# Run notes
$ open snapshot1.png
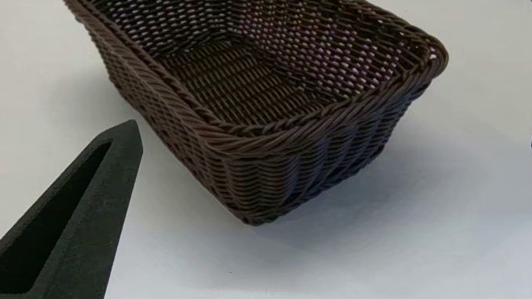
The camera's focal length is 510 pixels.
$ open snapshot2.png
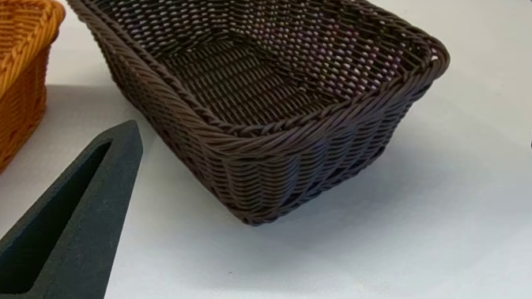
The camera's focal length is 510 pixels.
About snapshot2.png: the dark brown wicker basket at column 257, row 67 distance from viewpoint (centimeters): 48.2
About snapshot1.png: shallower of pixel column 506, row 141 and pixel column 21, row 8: pixel column 506, row 141
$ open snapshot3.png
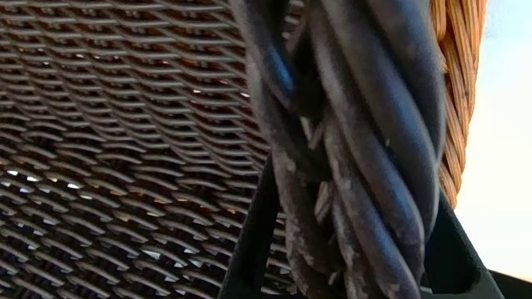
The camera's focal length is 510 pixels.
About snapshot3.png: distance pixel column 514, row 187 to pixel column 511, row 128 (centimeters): 3.9
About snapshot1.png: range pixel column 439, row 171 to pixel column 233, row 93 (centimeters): 18.4
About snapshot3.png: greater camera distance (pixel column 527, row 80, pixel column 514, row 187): pixel column 514, row 187
